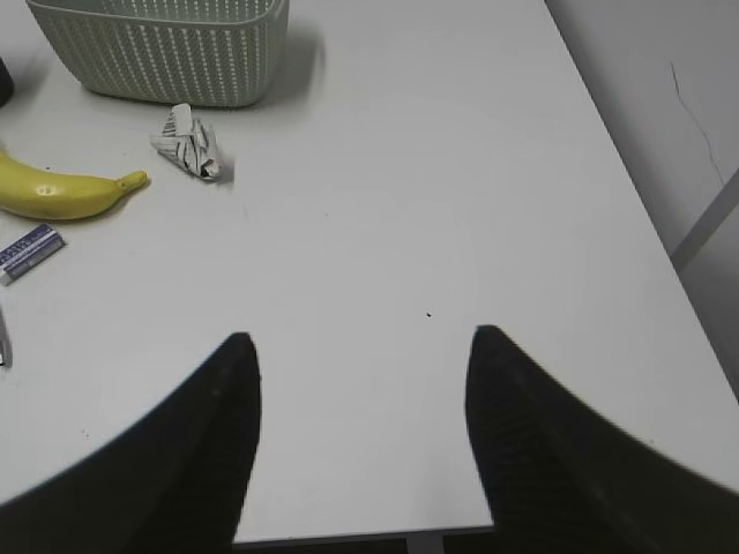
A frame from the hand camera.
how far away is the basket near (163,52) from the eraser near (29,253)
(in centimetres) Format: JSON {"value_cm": 18.4}
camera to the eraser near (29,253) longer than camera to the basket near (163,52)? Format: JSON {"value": false}
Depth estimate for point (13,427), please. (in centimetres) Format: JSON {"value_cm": 32.7}
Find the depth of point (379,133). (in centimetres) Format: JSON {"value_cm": 49.4}
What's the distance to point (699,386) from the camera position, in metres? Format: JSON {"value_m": 0.359}
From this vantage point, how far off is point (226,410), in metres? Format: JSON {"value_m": 0.093}
